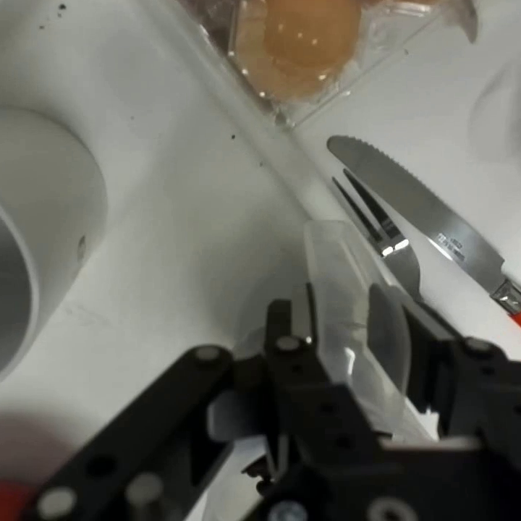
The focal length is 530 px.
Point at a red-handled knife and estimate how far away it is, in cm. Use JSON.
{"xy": [459, 243], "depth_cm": 24.9}
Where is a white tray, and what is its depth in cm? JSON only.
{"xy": [158, 217], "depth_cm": 24.4}
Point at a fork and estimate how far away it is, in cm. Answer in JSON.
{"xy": [401, 262], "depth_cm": 24.9}
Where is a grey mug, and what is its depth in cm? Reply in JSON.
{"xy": [31, 195], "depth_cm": 16.2}
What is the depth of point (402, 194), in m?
0.240
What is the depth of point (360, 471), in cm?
8.1
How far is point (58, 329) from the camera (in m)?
0.263
